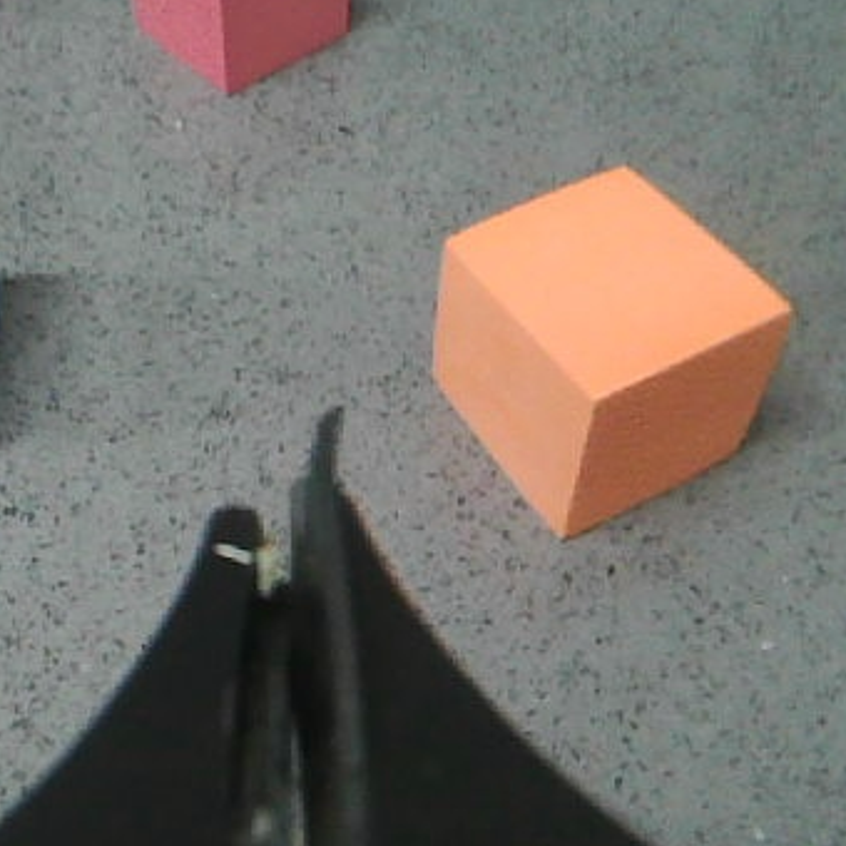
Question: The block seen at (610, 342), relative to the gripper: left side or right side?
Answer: Right.

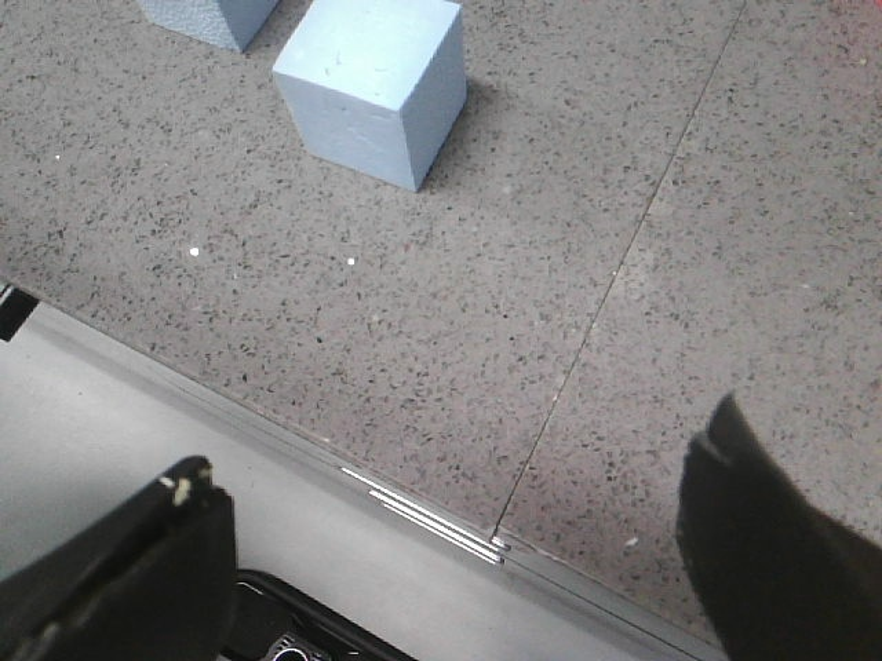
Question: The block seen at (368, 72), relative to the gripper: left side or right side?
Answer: Left.

